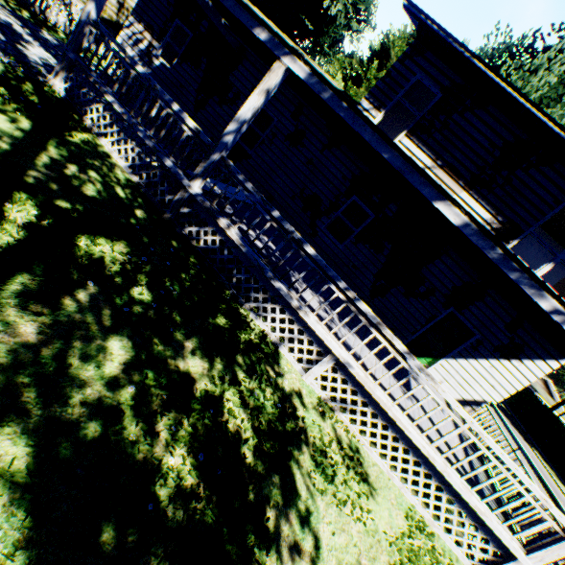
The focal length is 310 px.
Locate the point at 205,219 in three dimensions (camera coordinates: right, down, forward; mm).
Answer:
(-1807, -1474, 7132)

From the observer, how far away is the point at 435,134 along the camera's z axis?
9.78m

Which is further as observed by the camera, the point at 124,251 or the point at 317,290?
the point at 317,290

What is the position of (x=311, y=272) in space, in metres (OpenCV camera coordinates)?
(0.88, -0.30, 9.66)

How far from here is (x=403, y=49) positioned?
2402 cm

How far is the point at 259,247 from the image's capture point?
303 inches

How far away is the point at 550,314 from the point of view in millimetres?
5159

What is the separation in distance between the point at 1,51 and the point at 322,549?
12270 millimetres

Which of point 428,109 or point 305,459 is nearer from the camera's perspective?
point 305,459

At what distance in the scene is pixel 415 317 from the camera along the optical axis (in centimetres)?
1056

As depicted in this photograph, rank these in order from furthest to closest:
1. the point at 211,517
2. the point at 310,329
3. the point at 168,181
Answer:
the point at 168,181 → the point at 310,329 → the point at 211,517

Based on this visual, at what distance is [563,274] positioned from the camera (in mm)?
13254

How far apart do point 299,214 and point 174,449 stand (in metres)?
9.29

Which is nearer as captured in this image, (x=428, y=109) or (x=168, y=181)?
(x=168, y=181)

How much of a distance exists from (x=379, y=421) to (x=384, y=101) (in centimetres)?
961

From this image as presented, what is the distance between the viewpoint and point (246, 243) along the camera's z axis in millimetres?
6842

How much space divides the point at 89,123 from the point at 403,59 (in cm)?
946

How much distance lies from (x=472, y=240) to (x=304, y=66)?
447cm

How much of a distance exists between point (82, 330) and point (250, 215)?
639 cm

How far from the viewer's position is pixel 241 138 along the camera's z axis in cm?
1207

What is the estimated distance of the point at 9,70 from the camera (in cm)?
686

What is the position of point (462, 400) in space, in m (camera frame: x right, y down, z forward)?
(6.00, 3.95, 10.39)

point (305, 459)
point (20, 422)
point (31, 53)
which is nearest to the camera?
point (20, 422)
